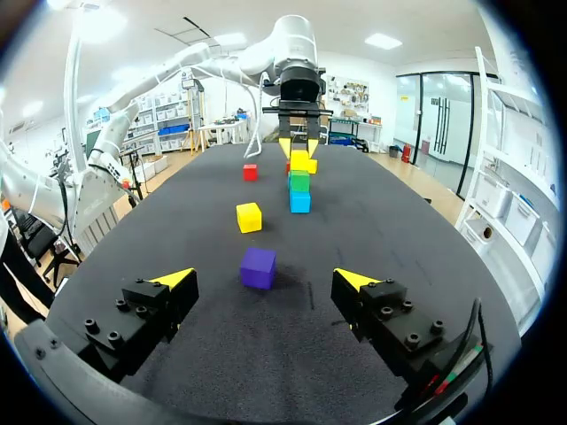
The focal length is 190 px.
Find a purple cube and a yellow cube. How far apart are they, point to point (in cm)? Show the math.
Purple cube: at (259, 261), depth ≈ 17.5 cm
Yellow cube: at (249, 214), depth ≈ 25.4 cm
Gap in the image plane ≈ 4.5 cm
Depth gap = 25.4 − 17.5 = 7.9 cm
Total distance = √(gap in the image plane² + depth gap²) = √(4.5² + 7.9²) = 9.1 cm
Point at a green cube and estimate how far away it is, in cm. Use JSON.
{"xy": [298, 177], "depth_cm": 30.1}
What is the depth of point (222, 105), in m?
4.066
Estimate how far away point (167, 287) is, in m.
0.068
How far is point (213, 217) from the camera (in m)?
0.299
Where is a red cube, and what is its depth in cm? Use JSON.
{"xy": [251, 168], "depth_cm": 42.7}
